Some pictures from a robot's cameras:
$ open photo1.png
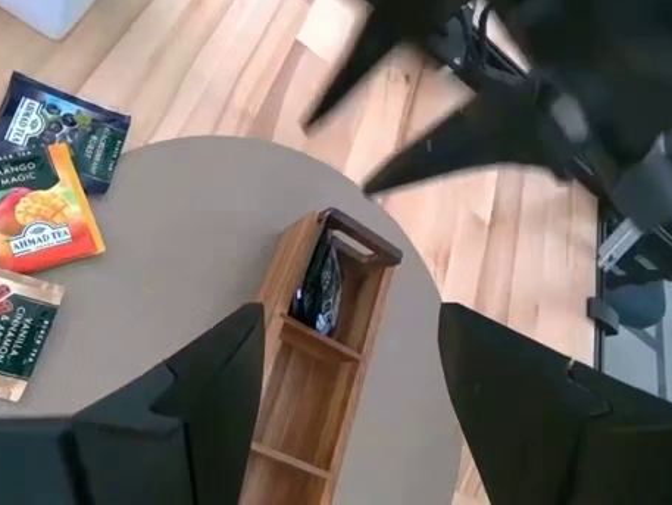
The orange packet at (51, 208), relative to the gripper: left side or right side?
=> left
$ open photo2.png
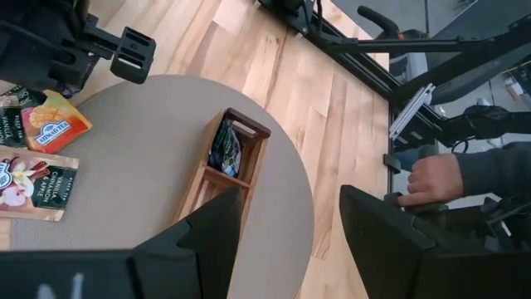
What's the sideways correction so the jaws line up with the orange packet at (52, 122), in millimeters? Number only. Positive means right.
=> -245
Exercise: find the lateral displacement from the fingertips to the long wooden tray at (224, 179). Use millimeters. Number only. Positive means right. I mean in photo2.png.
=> -67
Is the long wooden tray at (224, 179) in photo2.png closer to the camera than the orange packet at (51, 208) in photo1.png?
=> No.
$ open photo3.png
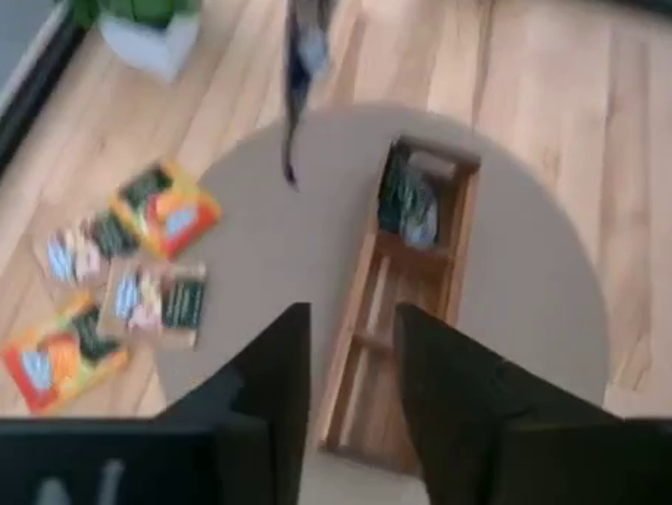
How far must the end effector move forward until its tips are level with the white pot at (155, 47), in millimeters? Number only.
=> 340
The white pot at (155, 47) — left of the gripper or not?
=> Yes.
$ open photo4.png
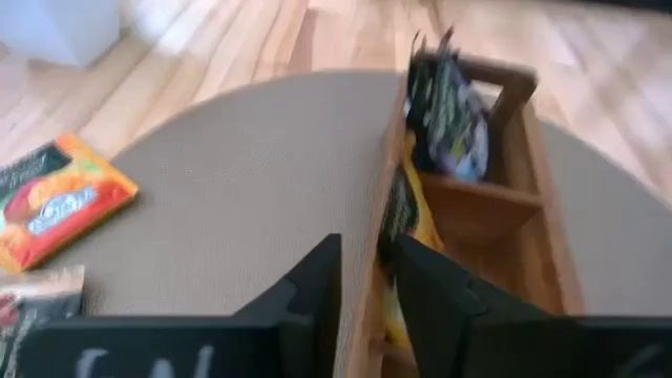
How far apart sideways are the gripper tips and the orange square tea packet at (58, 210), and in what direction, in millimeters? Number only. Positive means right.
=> -156
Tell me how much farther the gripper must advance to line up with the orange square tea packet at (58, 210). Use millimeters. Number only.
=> 63
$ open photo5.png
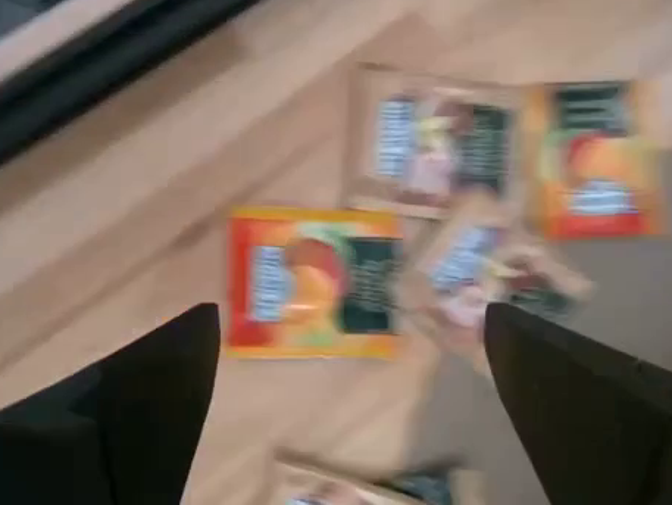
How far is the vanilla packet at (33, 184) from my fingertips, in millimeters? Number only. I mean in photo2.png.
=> 290
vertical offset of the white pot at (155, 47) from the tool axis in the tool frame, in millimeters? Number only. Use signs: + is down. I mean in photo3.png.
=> -75
